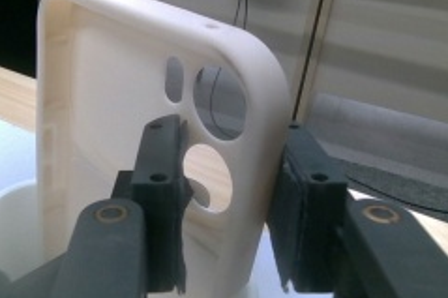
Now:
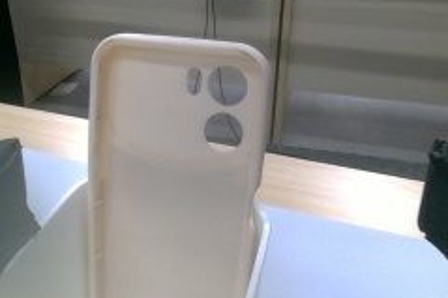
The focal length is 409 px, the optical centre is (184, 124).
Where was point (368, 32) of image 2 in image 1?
[409, 41]
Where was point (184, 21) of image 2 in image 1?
[215, 4]
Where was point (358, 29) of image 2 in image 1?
[400, 36]
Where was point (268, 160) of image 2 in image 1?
hidden
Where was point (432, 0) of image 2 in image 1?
out of view
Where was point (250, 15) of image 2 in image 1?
[285, 7]
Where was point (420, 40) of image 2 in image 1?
out of view
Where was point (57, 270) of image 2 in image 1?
out of view
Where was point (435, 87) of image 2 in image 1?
out of view
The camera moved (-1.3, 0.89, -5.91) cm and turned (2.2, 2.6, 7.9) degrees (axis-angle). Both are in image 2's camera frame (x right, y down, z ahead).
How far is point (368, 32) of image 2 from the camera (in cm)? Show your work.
In image 1: (409, 41)
Lens distortion: small
With the camera's turn undone = (409, 41) rotated by (-2.2, -2.6, -7.9) degrees = (372, 31)
Parallax in x = 372 - 368 = 4 px, too small to triangulate
Depth by eye ~ 128.2 cm
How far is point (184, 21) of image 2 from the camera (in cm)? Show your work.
In image 1: (215, 4)
Lens distortion: small
With the camera's turn undone = (215, 4) rotated by (-2.2, -2.6, -7.9) degrees = (181, 19)
Parallax in x = 181 - 184 = -3 px, too small to triangulate
Depth by eye ~ 144.9 cm
